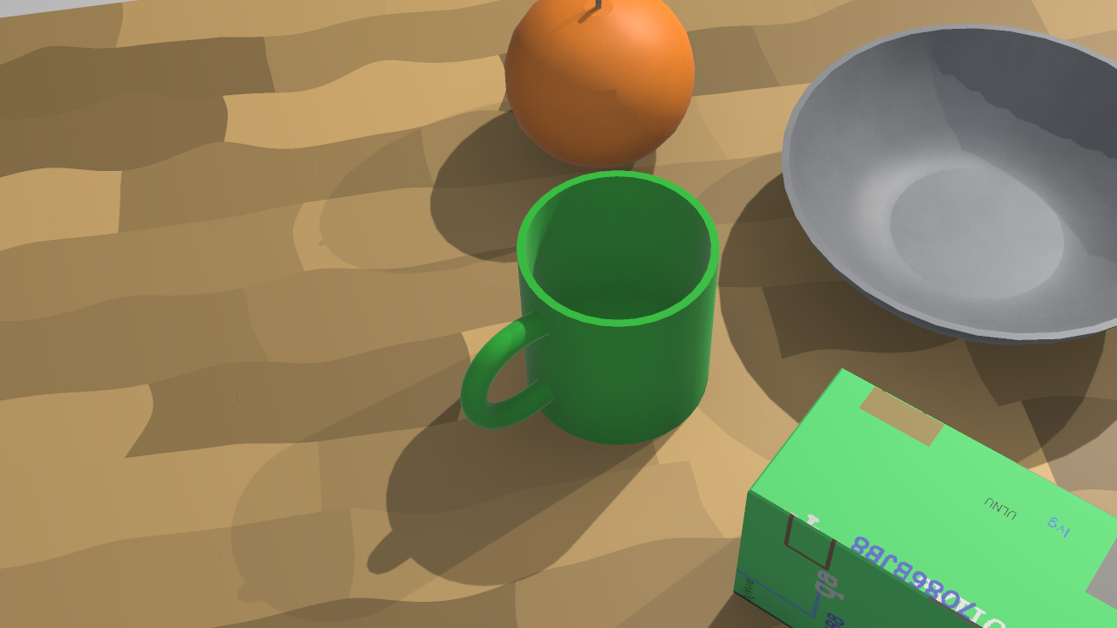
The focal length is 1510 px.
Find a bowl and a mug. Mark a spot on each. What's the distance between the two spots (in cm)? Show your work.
Bowl: at (965, 180), depth ~ 65.0 cm
Mug: at (606, 273), depth ~ 60.6 cm
Offset across the image ~ 16.1 cm
Depth offset = 65.0 - 60.6 = 4.4 cm
Distance = sqrt(offset across the image**2 + depth offset**2) = sqrt(16.1**2 + 4.4**2) = 16.7 cm
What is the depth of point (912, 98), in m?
0.658
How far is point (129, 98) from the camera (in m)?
0.700
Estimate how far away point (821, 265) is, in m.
0.629
